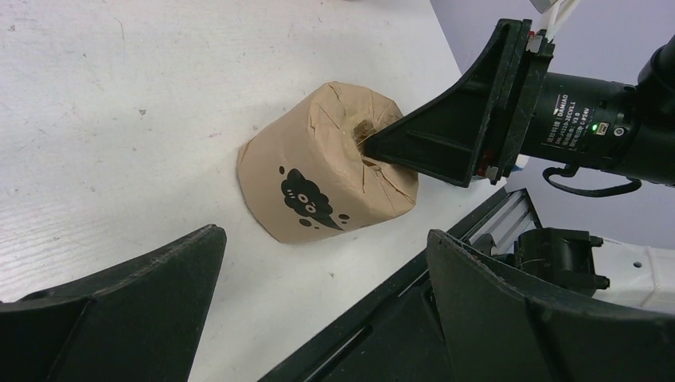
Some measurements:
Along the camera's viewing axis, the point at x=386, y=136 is 0.240 metres out.
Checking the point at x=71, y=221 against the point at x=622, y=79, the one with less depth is the point at x=71, y=221.
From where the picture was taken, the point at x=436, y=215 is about 0.471 metres away.
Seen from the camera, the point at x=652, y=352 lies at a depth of 0.047 metres.
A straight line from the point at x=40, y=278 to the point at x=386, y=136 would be 0.229 metres long.
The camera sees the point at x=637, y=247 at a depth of 0.351 metres.
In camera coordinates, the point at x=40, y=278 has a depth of 0.197 metres.
